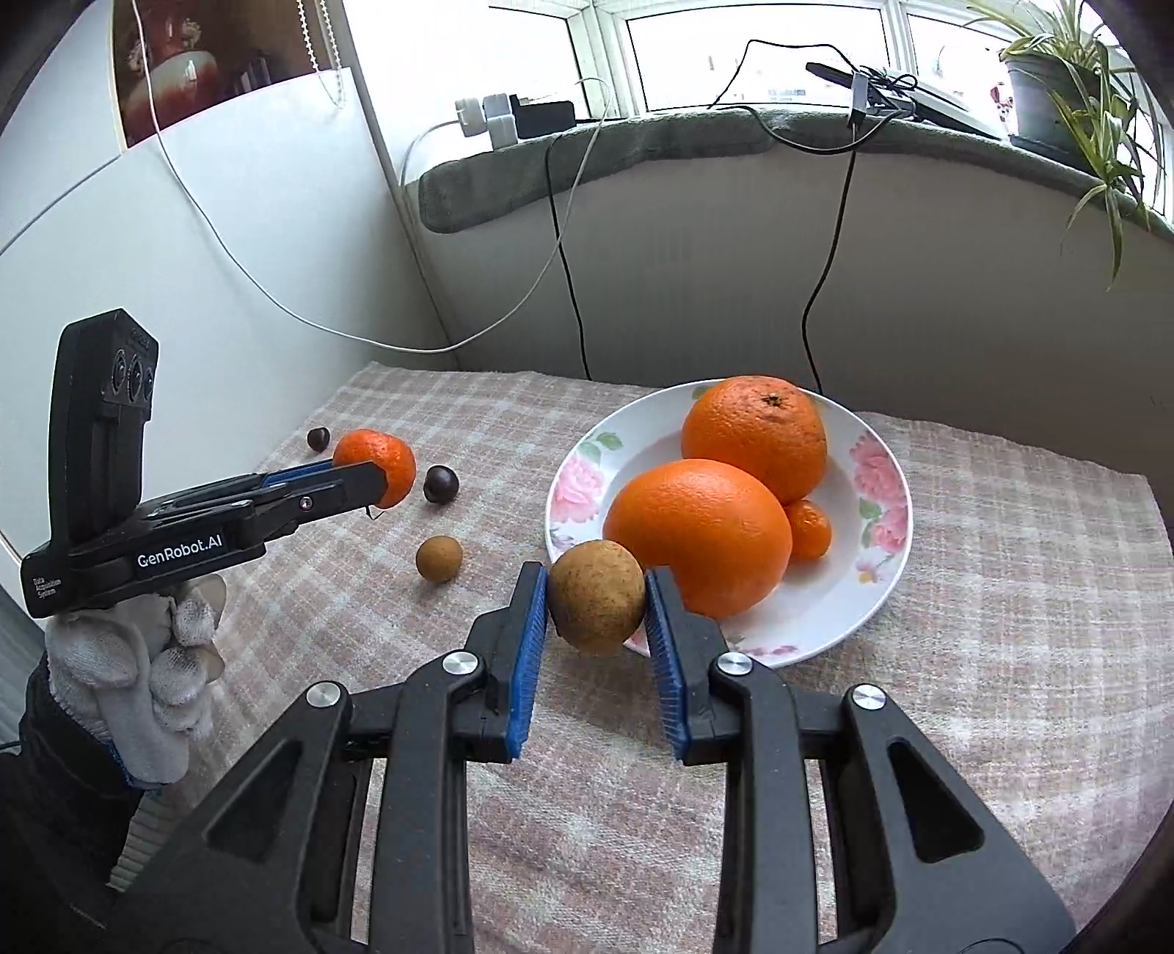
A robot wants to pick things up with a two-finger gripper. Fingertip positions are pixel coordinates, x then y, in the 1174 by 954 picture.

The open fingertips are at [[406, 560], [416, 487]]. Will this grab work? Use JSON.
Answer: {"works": false, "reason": "misses"}

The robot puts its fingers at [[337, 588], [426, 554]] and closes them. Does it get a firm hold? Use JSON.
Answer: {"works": false, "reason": "finger_hits_object"}

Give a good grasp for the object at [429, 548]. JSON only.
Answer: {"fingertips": [[411, 589], [478, 539]]}

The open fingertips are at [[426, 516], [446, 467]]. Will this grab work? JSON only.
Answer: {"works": true}

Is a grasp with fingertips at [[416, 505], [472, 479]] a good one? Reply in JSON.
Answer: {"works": true}

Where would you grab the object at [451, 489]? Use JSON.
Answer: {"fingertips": [[407, 504], [481, 478]]}

